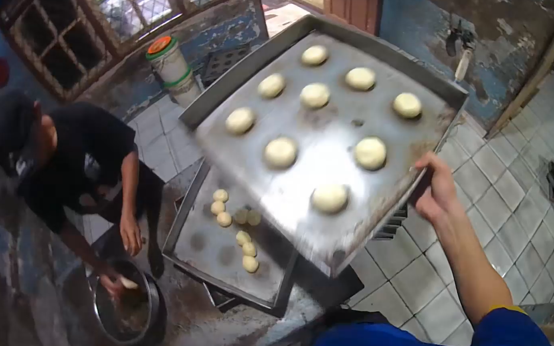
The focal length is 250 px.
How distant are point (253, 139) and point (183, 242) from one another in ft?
1.866

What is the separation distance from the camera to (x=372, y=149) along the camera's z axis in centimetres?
40.1

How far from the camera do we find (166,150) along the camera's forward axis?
7.111 feet

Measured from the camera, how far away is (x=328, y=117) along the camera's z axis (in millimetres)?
485

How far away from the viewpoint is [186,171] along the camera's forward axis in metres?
1.079

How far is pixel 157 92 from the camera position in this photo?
2265mm

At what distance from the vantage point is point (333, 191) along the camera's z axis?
396 millimetres

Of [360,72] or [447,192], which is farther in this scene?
[360,72]

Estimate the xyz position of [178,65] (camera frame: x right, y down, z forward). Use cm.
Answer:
(-87.3, -93.6, 190.5)

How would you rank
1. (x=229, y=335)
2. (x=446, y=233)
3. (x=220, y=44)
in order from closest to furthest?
(x=446, y=233)
(x=229, y=335)
(x=220, y=44)

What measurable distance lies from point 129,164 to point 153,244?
13.80 inches

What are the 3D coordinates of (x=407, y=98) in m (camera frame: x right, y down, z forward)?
(0.254, -0.156, 0.436)

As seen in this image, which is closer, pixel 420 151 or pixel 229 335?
pixel 420 151

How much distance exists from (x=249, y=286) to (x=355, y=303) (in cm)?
88.4

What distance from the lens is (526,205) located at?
1.302 m

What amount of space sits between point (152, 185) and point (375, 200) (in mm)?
1082

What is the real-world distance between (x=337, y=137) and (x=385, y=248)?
3.921 ft

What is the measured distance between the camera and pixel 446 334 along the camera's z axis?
1099 millimetres

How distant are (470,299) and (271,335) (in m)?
0.630

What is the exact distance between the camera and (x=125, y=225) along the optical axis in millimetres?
695

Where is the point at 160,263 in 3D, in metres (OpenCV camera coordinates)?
(-0.478, 0.346, 0.878)

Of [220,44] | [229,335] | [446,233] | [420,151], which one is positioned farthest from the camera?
[220,44]

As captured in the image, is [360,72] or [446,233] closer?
[446,233]
